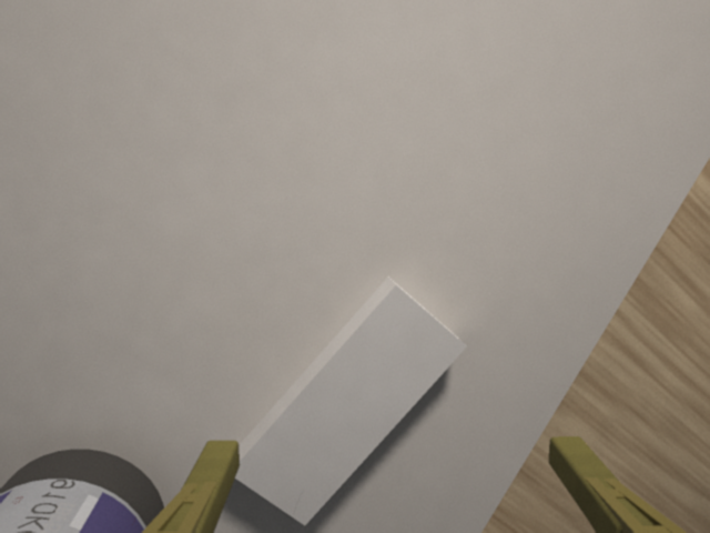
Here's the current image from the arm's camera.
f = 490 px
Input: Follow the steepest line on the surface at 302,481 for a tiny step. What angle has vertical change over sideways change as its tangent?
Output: about 0 deg
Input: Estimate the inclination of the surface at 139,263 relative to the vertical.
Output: about 90 deg
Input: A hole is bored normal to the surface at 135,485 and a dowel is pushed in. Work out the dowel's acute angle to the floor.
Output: about 0 deg
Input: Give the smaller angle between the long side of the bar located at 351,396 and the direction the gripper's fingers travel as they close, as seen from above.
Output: about 48 deg
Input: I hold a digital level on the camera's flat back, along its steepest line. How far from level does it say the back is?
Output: about 13 deg
